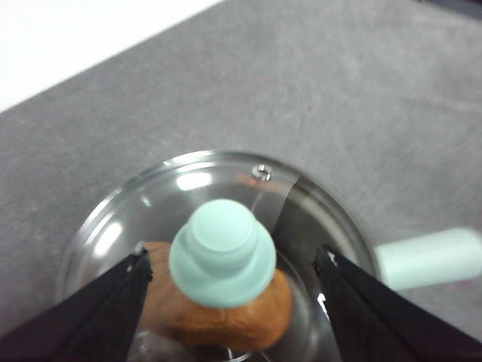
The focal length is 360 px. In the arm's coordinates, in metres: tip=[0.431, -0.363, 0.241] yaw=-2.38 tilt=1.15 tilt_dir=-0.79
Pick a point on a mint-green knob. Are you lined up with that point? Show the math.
Mint-green knob: pixel (223, 251)
Going straight down, the gripper lands at: (243, 354)
Error right in the picture ≈ -0.006 m
Error up in the picture ≈ 0.015 m
Picture right, in the arm's axes = (cos(yaw), sin(yaw)) = (cos(-2.38), sin(-2.38)) = (-0.724, -0.690)
Picture up, in the arm's axes = (-sin(yaw), cos(yaw)) = (0.690, -0.724)
Move = error right · picture right + error up · picture up = -0.006 · (-0.724, -0.690) + 0.015 · (0.690, -0.724) = (0.015, -0.007) m
New position = tip + move = (0.431, -0.363) + (0.015, -0.007) = (0.446, -0.370) m
Length of the move = √(0.015² + (-0.007)²) = 0.017 m
Lined up (within 0.02 m)? 0.017 < 0.02, so yes
